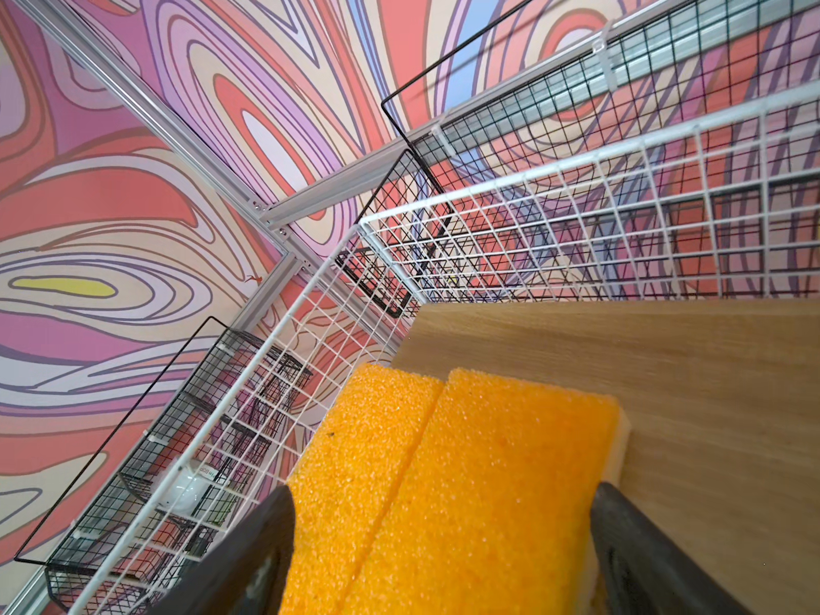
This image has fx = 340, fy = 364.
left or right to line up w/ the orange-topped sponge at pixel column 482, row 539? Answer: Right
